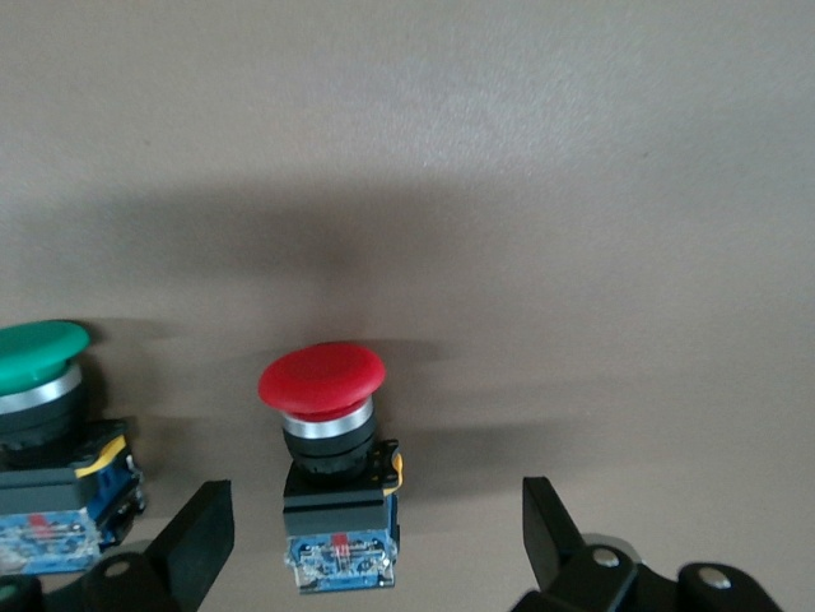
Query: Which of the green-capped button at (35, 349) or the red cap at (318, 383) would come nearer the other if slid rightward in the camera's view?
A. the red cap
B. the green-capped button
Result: B
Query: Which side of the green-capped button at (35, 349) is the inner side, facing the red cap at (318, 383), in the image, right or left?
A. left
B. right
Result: B
